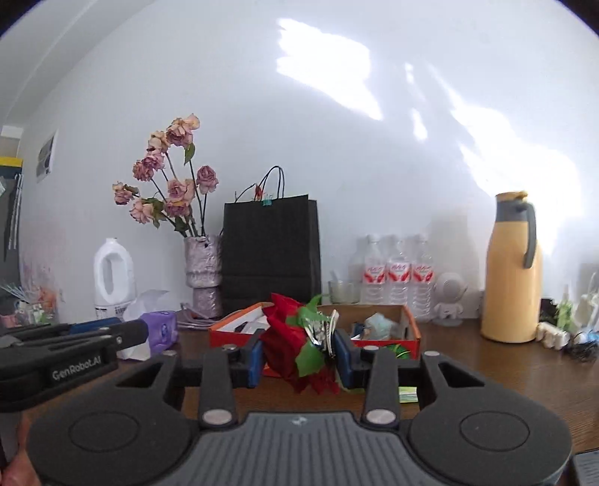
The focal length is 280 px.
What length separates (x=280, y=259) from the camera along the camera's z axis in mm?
681

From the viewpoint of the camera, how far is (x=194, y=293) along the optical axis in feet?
2.558

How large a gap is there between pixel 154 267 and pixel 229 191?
0.423 meters

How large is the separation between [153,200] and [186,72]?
2.050ft

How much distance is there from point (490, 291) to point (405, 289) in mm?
219

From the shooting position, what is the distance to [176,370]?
0.263ft

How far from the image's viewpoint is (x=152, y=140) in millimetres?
630

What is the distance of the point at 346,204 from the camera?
2.403 feet

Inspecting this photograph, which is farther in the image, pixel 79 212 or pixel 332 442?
pixel 79 212

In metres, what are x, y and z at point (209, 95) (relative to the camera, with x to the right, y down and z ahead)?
(-0.329, -0.628, 0.829)

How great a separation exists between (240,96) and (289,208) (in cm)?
48.9

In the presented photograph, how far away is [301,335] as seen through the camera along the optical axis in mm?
136

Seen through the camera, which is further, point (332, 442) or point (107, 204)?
point (107, 204)

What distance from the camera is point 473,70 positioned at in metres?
0.571

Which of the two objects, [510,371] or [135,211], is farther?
[135,211]

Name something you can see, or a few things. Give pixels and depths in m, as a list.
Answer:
- brown wooden desk (505,369): 0.339 m

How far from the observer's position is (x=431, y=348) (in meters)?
0.479

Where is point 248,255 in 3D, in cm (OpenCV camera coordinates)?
(-13.4, -3.5, 70.9)
